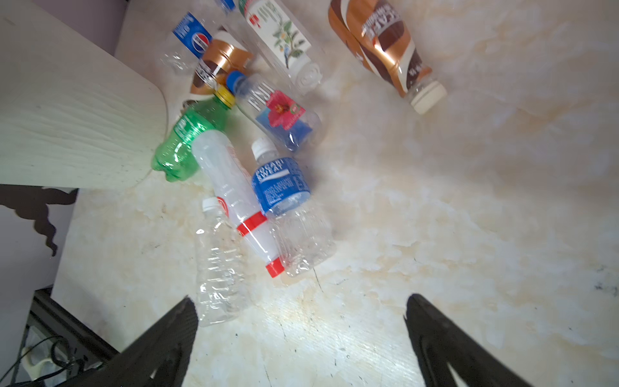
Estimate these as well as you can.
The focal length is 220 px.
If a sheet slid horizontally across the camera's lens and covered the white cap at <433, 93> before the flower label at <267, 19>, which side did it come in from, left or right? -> Right
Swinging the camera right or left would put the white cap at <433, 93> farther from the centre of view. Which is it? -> Left
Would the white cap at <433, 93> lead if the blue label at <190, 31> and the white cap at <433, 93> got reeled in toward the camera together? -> Yes
